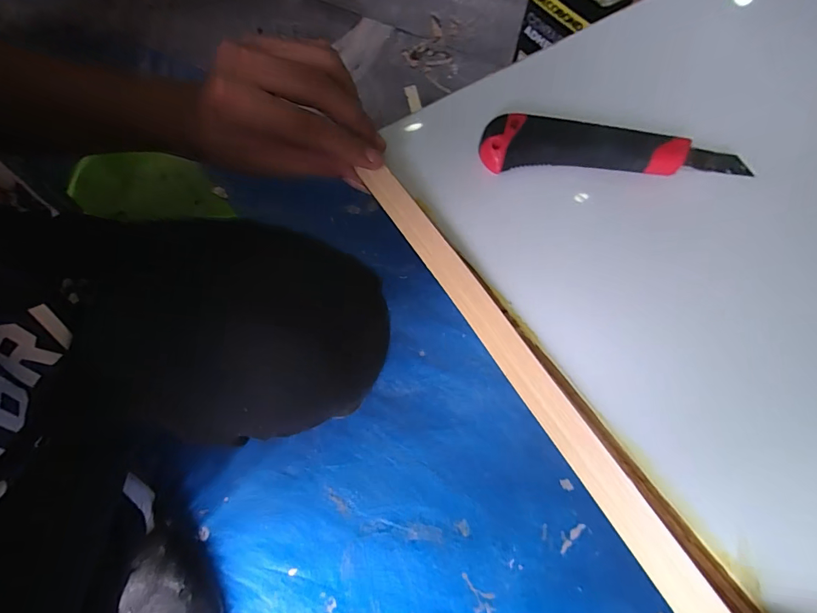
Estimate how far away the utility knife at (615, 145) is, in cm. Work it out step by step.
Edge pixels: (479, 152), (737, 156)
True size across the line of sight: about 17.6 cm
Size in the image = sqrt((737 - 479)^2 + (156 - 152)^2) = 258 px
Focal length: about 420 px
Distance from the camera = focal length * true size / size in the image = 420 * 17.6 / 258 = 28.7 cm
